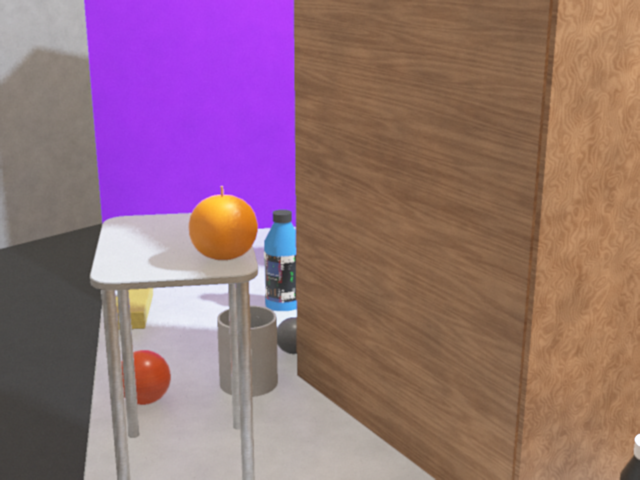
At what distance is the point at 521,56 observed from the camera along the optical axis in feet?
2.42

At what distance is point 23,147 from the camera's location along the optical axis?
4267 mm

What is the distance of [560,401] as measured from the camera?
842 millimetres

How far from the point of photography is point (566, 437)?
86.3 centimetres

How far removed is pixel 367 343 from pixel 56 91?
366.4cm

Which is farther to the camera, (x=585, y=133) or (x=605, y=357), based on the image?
(x=605, y=357)

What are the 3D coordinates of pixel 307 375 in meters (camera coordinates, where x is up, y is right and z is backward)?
(-0.175, -0.016, -1.150)

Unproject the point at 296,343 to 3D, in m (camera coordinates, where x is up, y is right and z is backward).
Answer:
(-0.140, -0.032, -1.207)

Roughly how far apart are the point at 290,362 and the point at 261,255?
0.43m

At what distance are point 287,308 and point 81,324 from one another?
2275mm

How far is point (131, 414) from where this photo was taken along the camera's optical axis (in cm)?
101.8

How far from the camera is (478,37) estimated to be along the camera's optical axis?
777mm

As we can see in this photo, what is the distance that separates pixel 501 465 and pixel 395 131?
13.49 inches

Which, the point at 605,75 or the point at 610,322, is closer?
the point at 605,75

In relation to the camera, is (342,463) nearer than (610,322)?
No

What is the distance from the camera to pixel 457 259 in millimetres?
854

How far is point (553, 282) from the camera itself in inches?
31.06
